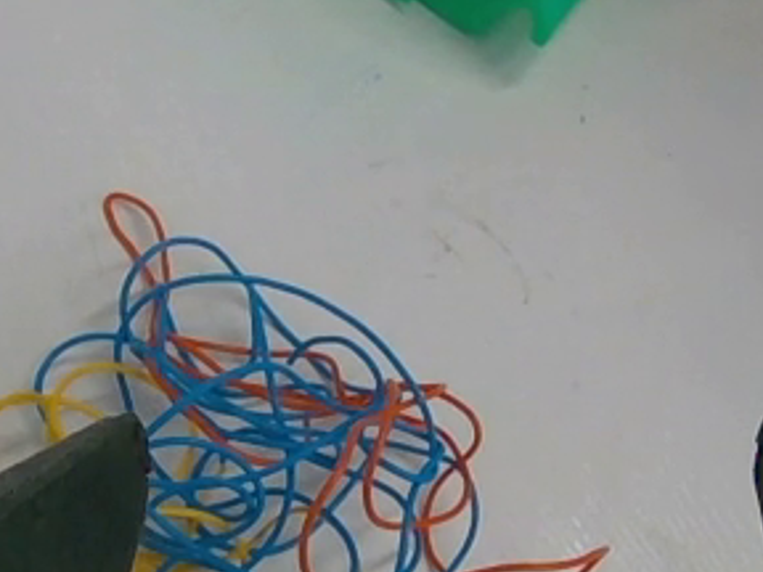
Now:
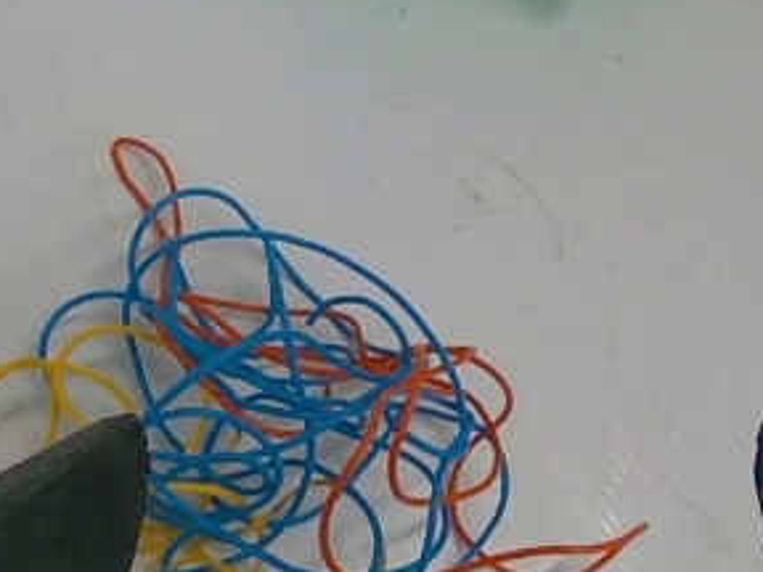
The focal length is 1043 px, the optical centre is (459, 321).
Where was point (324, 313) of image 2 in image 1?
[303, 354]
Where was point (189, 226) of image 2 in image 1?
[176, 272]
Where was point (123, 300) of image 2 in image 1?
[114, 341]
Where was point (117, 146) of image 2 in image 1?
[110, 201]
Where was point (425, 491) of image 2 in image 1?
[398, 516]
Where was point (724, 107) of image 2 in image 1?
[680, 164]
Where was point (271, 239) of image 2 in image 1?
[253, 284]
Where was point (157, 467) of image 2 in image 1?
[145, 496]
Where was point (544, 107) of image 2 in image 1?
[510, 164]
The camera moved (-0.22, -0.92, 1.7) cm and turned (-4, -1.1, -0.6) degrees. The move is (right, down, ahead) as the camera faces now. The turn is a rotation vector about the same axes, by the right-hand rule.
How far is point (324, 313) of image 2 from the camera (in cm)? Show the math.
Same point in image 1: (303, 354)
Lens distortion: small
Corrected for the turn = (303, 354) rotated by (4, 1.1, 0.6) degrees = (323, 280)
Shift in y = 280 - 313 = -33 px
Pixels from centre = 280 - 321 = -41 px
Depth = (focal length · move down - pixels from centre · move ahead) / shift = (1043 · (-0.92) - (-41) · 1.7) / (-33) = (-959.56 - (-69.7)) / (-33) = -889.86 / (-33) = 27.0 cm
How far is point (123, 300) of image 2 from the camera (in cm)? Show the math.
Same point in image 1: (114, 341)
Lens distortion: small
Corrected for the turn = (114, 341) rotated by (4, 1.1, 0.6) degrees = (136, 265)
Shift in y = 265 - 300 = -35 px
Pixels from centre = 265 - 321 = -56 px
Depth = (focal length · move down - pixels from centre · move ahead) / shift = (1043 · (-0.92) - (-56) · 1.7) / (-35) = (-959.56 - (-95.2)) / (-35) = -864.36 / (-35) = 24.7 cm
